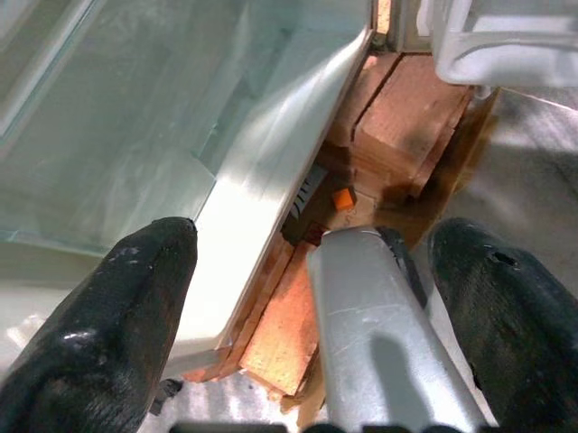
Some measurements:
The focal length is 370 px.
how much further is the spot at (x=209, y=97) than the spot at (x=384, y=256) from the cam 0.137 metres
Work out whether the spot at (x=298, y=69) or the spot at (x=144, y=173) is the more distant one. the spot at (x=298, y=69)
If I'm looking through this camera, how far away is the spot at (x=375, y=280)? 0.211 metres
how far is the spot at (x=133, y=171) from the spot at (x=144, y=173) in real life 0.012 metres
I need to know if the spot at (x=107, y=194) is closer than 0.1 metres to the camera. no
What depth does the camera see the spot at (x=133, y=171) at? 0.311 metres
